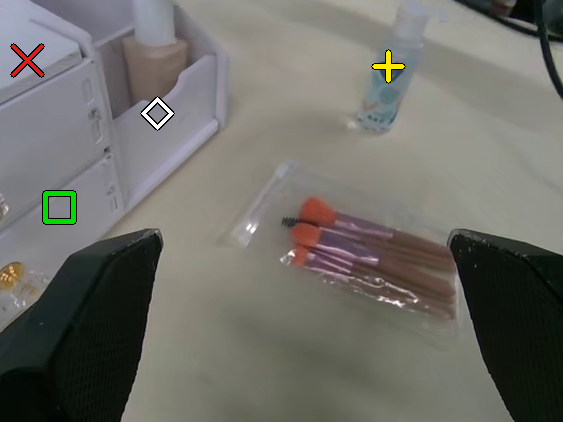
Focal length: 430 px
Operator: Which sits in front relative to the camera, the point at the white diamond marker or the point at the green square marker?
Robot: the point at the green square marker
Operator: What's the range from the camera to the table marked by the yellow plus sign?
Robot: around 32.5 centimetres
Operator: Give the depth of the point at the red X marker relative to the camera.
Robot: around 17.1 centimetres
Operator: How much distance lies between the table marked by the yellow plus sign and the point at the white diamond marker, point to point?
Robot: around 17.8 centimetres
